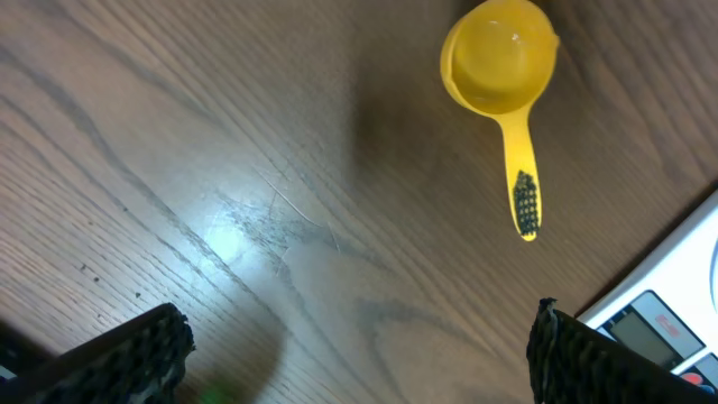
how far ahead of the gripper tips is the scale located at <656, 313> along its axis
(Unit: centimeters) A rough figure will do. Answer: 12 cm.
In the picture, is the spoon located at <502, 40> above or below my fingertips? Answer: Above.
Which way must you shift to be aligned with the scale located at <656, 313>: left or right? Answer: Right.
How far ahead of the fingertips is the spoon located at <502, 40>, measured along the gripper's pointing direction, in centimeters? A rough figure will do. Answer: 18 cm.
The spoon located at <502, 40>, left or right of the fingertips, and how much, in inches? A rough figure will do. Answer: 3 in to the right.
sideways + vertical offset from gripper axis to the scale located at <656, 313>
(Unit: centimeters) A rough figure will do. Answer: 21 cm to the right / 11 cm down.
